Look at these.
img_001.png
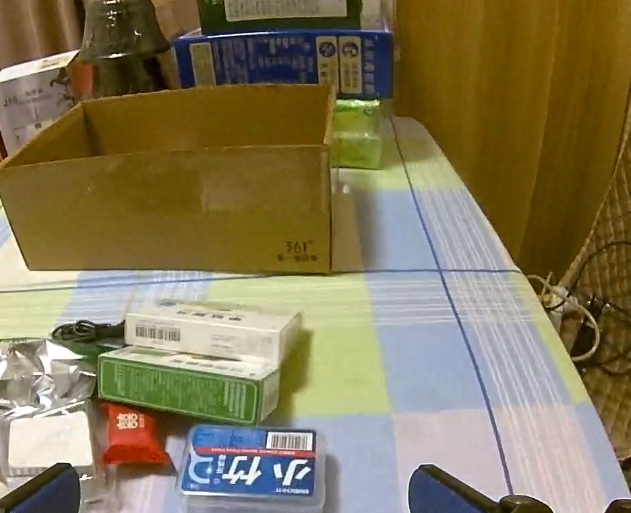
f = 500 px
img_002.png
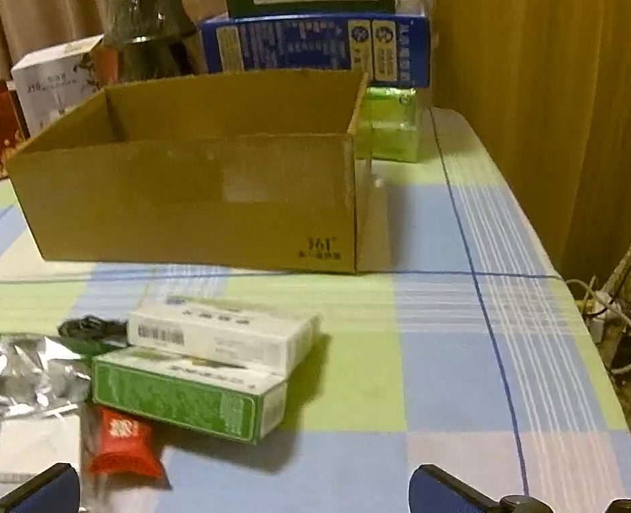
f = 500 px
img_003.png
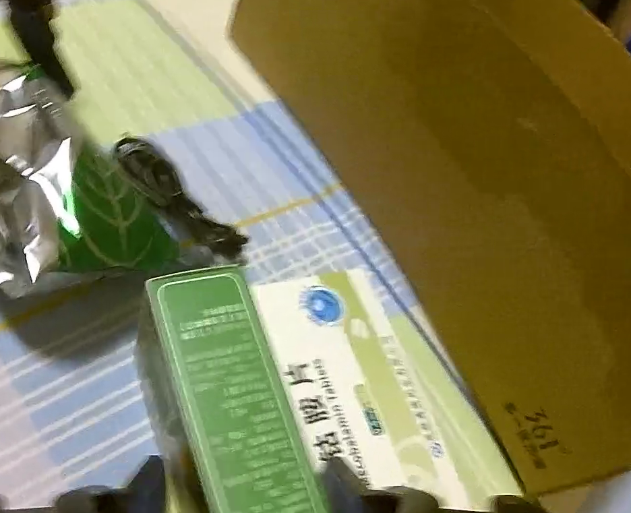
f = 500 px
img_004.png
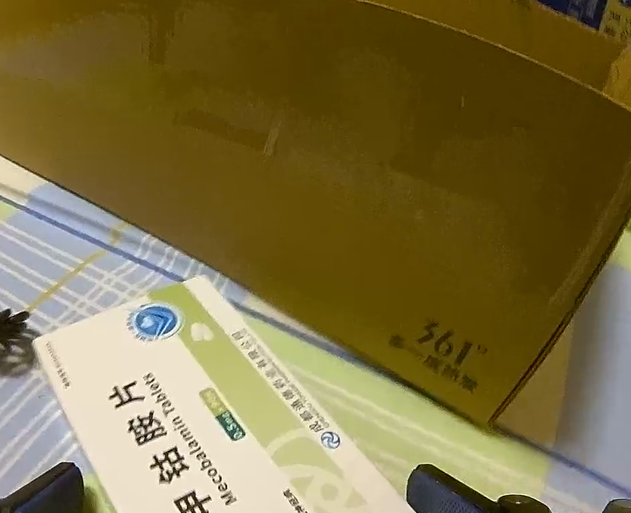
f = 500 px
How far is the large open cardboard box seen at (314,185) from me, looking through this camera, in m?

Roughly 0.166 meters from the viewpoint.

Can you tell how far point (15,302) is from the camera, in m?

I'd estimate 0.192 meters.

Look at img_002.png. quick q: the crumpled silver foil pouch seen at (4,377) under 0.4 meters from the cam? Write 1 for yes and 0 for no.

1

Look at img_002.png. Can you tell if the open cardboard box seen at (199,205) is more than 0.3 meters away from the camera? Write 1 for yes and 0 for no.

1

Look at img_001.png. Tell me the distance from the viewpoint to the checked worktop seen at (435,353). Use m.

Maybe 0.391 meters.

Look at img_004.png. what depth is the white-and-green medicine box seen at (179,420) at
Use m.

0.137 meters from the camera.

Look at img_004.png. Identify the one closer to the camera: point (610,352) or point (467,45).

Should be point (467,45).

